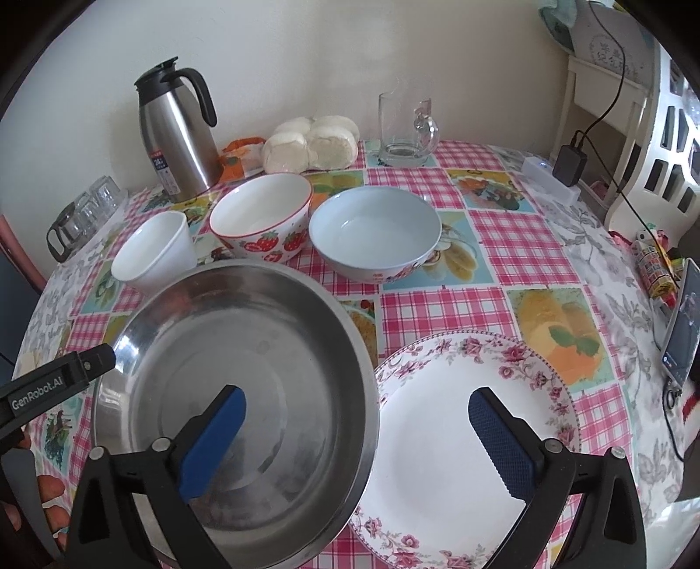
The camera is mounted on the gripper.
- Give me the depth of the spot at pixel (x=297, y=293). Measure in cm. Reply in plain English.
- I'd say 18.7 centimeters.
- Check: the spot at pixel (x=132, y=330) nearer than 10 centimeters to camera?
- no
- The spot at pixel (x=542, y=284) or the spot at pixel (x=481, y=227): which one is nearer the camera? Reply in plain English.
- It's the spot at pixel (x=542, y=284).
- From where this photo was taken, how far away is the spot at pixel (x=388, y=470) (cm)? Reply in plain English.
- About 15.8 centimeters.
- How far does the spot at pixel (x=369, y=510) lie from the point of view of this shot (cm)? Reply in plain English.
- Somewhere near 13.7 centimeters.
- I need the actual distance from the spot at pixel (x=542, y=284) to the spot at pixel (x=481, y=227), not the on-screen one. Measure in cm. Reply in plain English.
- Estimated: 10.1 centimeters.
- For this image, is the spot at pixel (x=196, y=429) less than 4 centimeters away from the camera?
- no
